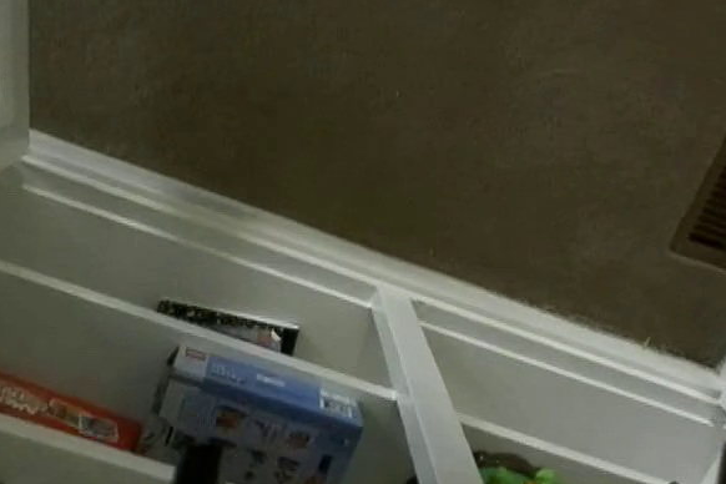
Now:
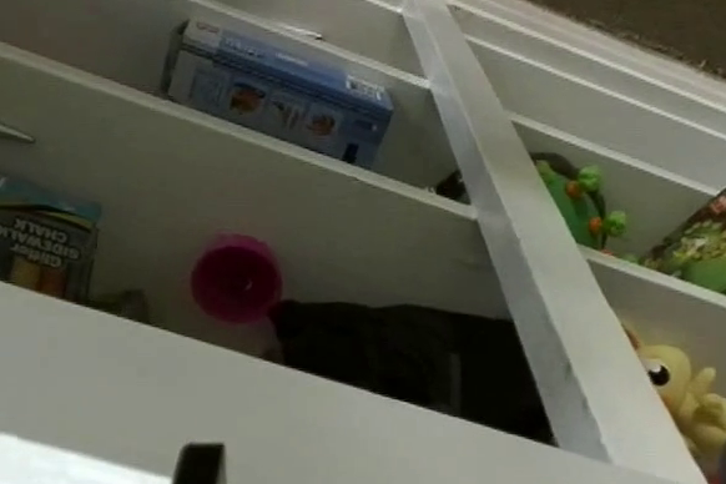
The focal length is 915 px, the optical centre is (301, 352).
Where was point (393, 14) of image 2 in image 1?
[363, 308]
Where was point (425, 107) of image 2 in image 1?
[392, 417]
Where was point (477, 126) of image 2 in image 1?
[436, 459]
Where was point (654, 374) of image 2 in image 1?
out of view
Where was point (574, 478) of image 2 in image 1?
out of view
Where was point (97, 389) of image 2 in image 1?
out of view
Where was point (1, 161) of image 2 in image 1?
out of view
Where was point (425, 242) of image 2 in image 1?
out of view
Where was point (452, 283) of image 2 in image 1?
out of view
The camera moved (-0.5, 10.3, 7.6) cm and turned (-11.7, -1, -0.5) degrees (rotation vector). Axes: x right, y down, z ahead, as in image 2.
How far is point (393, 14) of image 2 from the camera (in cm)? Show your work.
In image 1: (363, 308)
Lens distortion: small
Without the rotation = (363, 308) rotated by (11.7, 1, 0.5) degrees = (383, 117)
Disparity in y = 117 - 14 = 103 px
Pixels from centre = 117 - 352 = -235 px
Depth = (focal length * move down - pixels from centre * move ahead) / disparity = (915 * 10.3 - (-235) * 7.6) / 103 = (9424.5 - (-1786)) / 103 = 11210.5 / 103 = 108.8 cm
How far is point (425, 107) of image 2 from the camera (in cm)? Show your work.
In image 1: (392, 417)
Lens distortion: small
Without the rotation = (392, 417) rotated by (11.7, 1, 0.5) degrees = (409, 230)
Disparity in y = 230 - 107 = 123 px
Pixels from centre = 230 - 352 = -122 px
Depth = (focal length * move down - pixels from centre * move ahead) / disparity = (915 * 10.3 - (-122) * 7.6) / 123 = (9424.5 - (-927.2)) / 123 = 10351.7 / 123 = 84.2 cm
